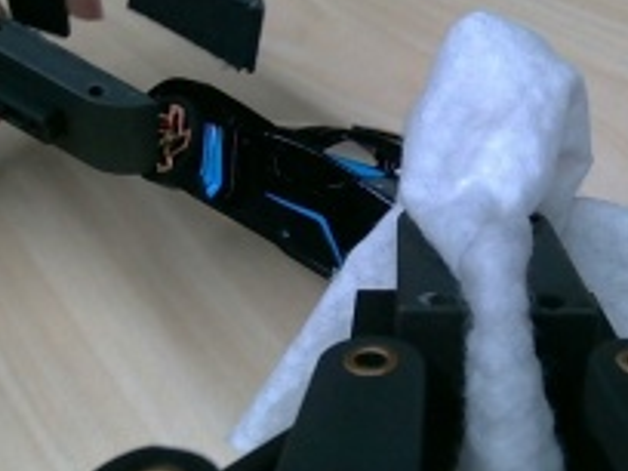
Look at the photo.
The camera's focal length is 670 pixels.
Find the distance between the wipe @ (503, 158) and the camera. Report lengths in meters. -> approx. 0.099 m
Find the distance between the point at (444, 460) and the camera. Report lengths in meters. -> approx. 0.077 m
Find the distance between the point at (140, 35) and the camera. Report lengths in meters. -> approx. 0.319 m
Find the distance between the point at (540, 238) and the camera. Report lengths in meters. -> approx. 0.091 m
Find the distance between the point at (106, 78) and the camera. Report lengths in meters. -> approx. 0.147 m
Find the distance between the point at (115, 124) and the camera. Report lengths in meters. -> approx. 0.147 m
